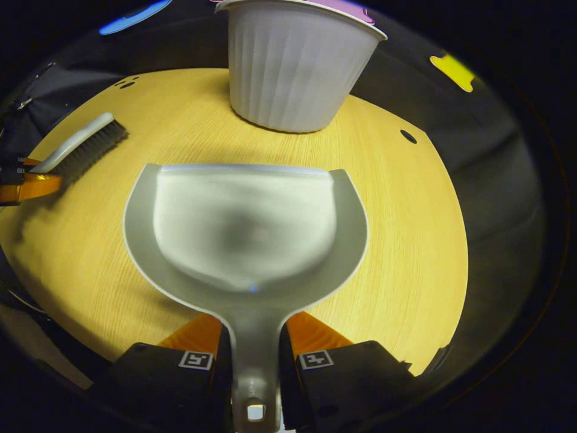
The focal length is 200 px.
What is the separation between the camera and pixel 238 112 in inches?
9.47

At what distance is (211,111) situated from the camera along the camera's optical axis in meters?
0.248

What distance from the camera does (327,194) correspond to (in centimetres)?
19.7

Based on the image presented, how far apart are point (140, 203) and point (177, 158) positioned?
9.1cm

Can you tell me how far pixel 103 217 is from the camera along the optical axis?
0.140 metres

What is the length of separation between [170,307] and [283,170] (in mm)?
183

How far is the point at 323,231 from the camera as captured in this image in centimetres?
18.2

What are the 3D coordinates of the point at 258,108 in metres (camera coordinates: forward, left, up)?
(0.210, 0.032, 0.158)

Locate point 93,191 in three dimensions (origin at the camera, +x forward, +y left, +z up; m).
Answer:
(0.147, 0.244, 0.040)

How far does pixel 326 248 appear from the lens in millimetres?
174

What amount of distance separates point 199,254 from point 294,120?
209mm

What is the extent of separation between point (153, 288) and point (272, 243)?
0.398ft

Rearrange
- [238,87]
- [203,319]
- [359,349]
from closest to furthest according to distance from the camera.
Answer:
[359,349] < [203,319] < [238,87]

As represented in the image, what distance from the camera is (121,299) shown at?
113mm

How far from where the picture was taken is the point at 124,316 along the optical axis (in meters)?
0.107

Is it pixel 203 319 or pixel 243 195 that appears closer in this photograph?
pixel 203 319

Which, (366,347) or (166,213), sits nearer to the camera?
(366,347)

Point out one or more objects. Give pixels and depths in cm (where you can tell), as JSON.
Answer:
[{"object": "dustpan", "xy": [246, 228], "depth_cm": 16.9}, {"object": "garbage bin", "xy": [294, 72]}]
